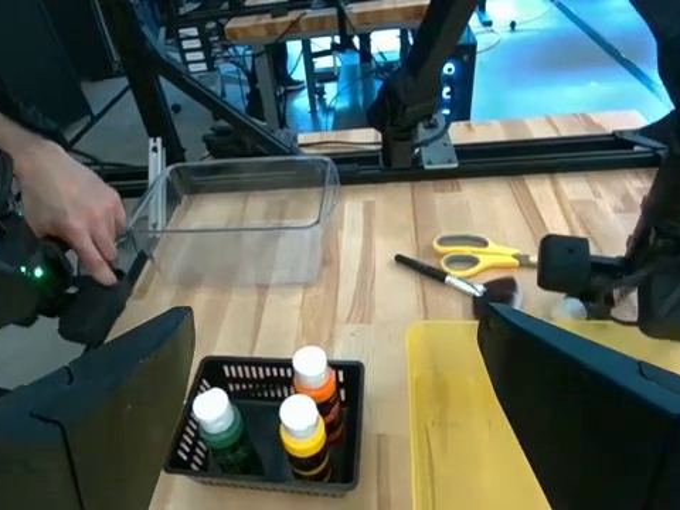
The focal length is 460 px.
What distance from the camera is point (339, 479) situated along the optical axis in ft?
1.241

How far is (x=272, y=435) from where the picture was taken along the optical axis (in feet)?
1.391

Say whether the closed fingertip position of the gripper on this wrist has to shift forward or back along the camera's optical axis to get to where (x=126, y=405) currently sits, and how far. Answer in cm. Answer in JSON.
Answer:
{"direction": "back", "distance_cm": 3.9}

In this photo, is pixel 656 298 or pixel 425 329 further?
pixel 425 329

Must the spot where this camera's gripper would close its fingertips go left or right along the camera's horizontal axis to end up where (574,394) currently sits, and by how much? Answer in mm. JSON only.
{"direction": "right", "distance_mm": 37}

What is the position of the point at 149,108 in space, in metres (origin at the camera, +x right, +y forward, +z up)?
(-0.280, 0.656, 0.215)

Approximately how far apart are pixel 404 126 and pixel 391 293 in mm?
253

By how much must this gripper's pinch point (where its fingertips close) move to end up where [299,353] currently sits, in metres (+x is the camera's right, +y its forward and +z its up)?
(-0.035, 0.260, -0.061)

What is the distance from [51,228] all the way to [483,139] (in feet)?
2.123

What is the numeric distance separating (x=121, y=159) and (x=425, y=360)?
2.754m

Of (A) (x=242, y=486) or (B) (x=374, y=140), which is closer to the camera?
(A) (x=242, y=486)

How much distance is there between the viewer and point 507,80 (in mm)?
2928

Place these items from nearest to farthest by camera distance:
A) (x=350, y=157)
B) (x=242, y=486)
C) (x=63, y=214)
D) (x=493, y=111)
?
(x=63, y=214)
(x=242, y=486)
(x=350, y=157)
(x=493, y=111)

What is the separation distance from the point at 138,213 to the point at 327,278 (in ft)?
0.840

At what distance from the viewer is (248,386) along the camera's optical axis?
446 mm

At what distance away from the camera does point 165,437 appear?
0.087m

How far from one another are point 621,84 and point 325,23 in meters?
2.060

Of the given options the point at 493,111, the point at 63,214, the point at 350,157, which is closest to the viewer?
the point at 63,214

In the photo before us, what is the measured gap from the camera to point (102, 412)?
0.207ft

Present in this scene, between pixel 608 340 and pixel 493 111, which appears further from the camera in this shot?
pixel 493 111

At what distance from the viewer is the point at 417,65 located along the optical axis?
1.908 ft

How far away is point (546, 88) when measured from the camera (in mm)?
2790

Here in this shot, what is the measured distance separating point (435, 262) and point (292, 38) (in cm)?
126.4

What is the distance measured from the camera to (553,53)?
3175 mm

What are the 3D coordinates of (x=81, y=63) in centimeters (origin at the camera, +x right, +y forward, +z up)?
(-196.3, 334.0, 146.0)

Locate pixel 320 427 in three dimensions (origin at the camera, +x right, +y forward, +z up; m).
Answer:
(-0.014, 0.338, -0.126)

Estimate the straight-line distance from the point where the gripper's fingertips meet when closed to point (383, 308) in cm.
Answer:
42.8
